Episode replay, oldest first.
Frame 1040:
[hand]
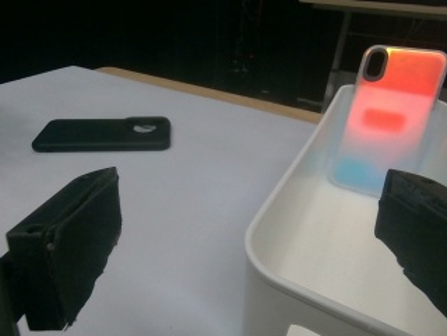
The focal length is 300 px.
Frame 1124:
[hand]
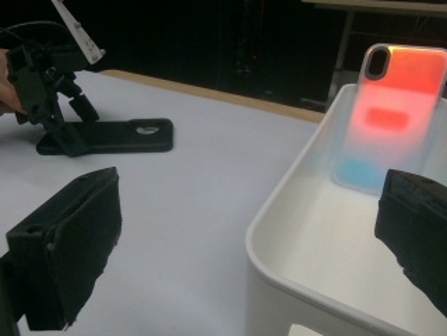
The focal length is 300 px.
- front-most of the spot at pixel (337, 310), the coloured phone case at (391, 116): spot at pixel (337, 310)
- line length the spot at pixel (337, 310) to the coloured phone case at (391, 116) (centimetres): 25.9
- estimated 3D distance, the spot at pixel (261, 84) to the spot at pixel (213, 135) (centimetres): 187.9
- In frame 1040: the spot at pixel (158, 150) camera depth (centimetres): 37.2
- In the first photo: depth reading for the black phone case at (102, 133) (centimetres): 38.2
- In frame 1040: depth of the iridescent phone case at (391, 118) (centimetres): 30.3
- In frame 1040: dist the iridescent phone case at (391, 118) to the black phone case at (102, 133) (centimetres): 33.0
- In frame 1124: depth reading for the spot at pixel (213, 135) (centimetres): 41.9
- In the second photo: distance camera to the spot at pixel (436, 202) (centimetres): 7.5
